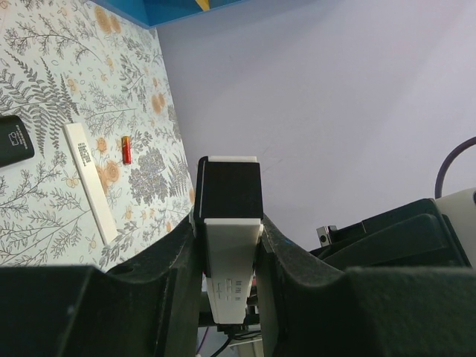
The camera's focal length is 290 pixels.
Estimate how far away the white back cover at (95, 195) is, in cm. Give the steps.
Actual span ≈ 15.1 cm
Opposite edges: (72, 123), (111, 242)
Span in pixels = √((111 − 72)² + (242 − 123)²) = 125 px
Depth = focal length × actual span / span in pixels = 290 × 15.1 / 125 = 35.0 cm
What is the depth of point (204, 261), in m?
0.119
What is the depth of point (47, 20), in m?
0.329
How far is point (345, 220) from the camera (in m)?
0.758
